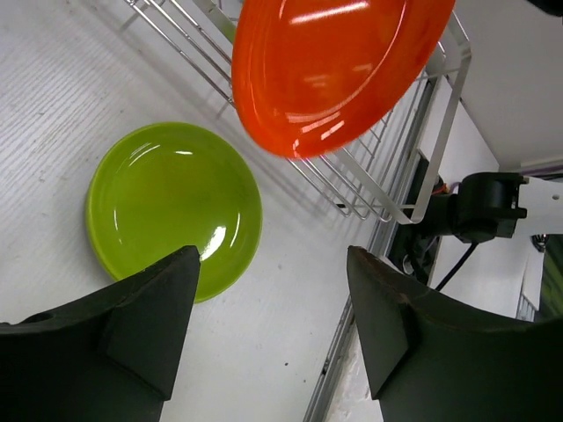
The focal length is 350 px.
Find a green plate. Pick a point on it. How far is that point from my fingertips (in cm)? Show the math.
Where the fingertips would meet: at (270, 253), depth ≈ 14.9 cm
Green plate: at (171, 188), depth ≈ 29.5 cm
Forward = object depth - fingertip depth = 29.5 - 14.9 = 14.6 cm
Right of the fingertips ≈ -9.1 cm
Down from the fingertips ≈ -4.0 cm
Distance = sqrt(forward^2 + right^2 + down^2) = sqrt(14.6^2 + (-9.1)^2 + (-4.0)^2) = 17.7 cm
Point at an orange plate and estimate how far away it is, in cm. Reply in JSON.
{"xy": [321, 66], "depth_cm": 20.8}
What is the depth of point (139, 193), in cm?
27.8
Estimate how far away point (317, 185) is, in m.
0.423
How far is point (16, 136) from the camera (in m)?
0.240
